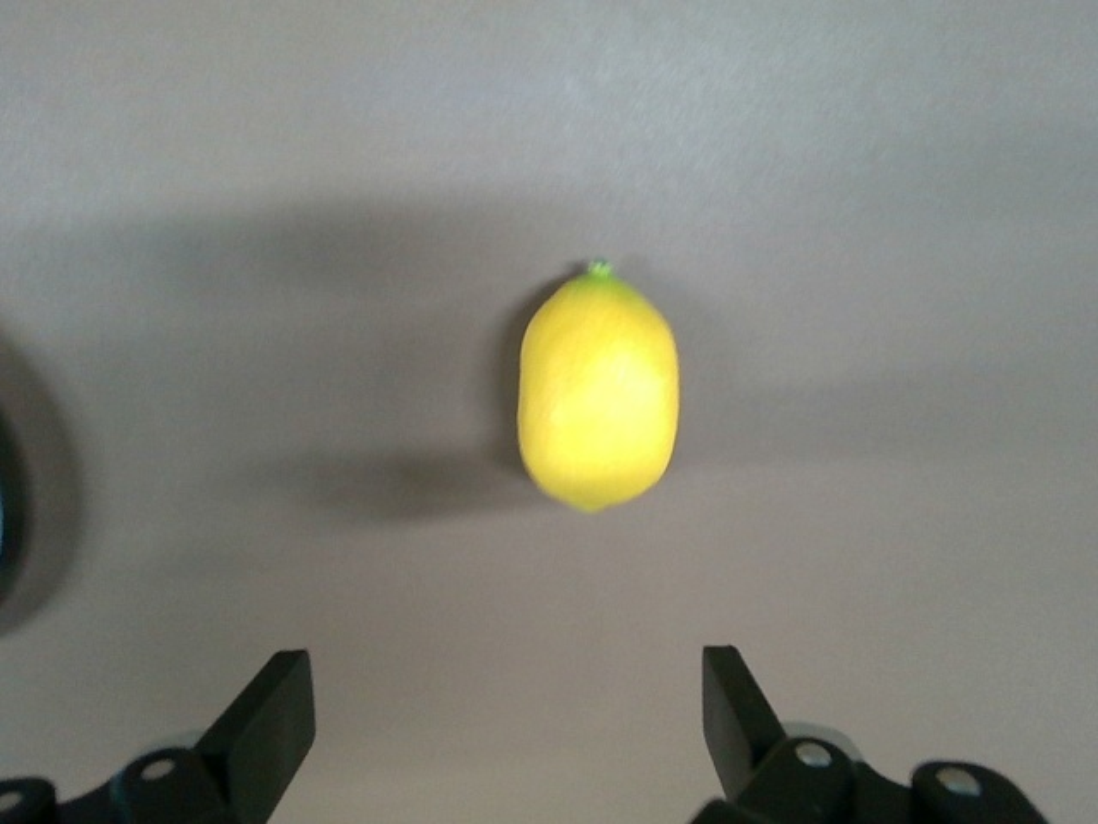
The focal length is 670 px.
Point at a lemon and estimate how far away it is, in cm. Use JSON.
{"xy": [599, 388], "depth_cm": 22.4}
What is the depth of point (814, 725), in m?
0.349
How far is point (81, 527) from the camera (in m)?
0.289
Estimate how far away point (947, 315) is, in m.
0.278
